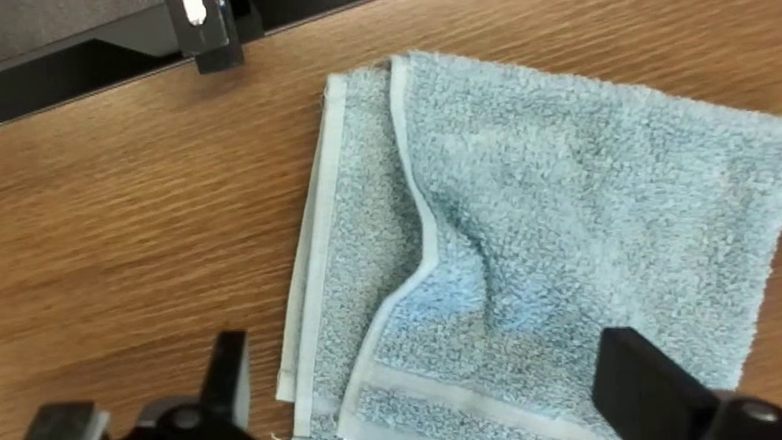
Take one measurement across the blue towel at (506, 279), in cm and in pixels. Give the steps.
Physical size: about 18.2 cm
Opposite edges: (298, 245), (757, 321)
Size in the image = sqrt((757 - 298)^2 + (321 - 245)^2) = 465 px
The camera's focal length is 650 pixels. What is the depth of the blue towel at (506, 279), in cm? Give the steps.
Depth = focal length * physical size / size in the image = 650 * 18.2 / 465 = 25.4 cm
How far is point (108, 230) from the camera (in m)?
0.28
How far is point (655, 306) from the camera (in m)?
0.25
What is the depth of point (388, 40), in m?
0.25
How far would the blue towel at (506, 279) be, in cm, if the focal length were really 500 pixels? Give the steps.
Depth = focal length * physical size / size in the image = 500 * 18.2 / 465 = 19.6 cm
